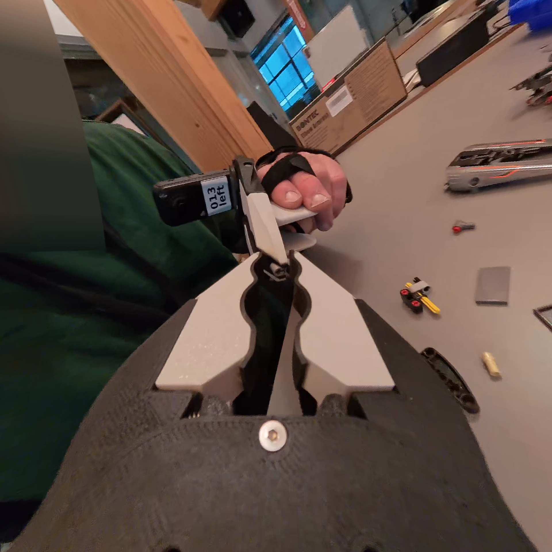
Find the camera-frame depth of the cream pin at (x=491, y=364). Maybe 131 mm.
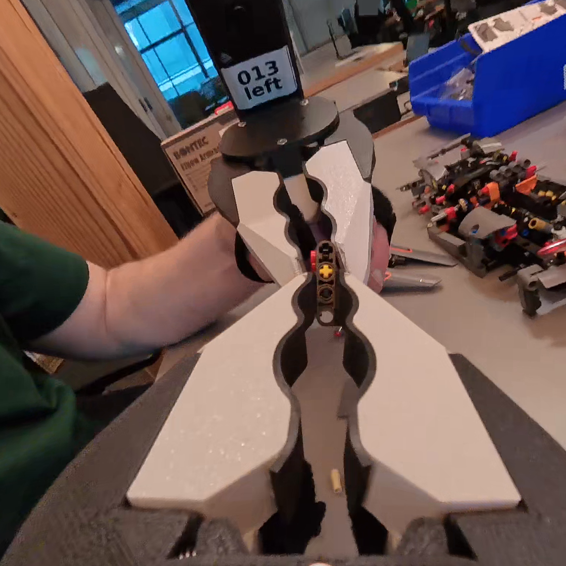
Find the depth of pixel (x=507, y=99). Maybe 506 mm.
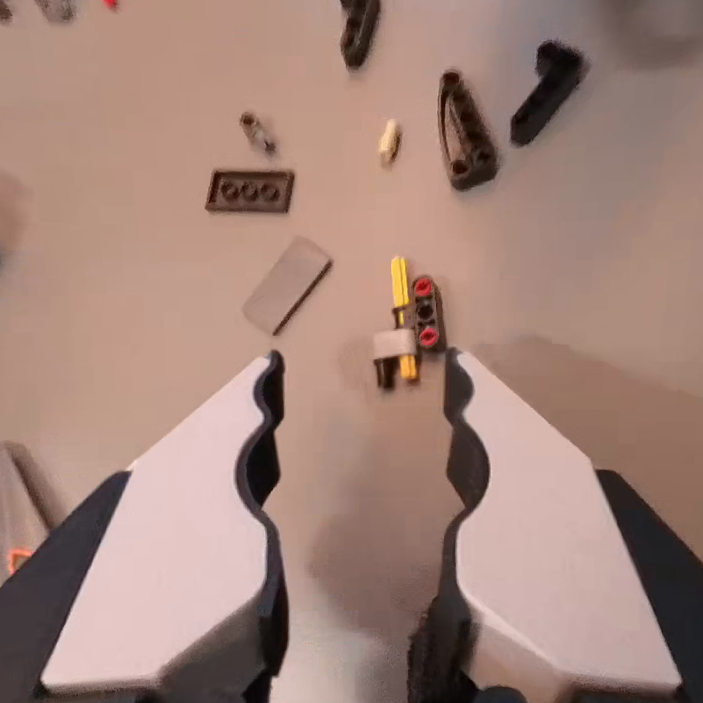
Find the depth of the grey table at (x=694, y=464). Maybe 142 mm.
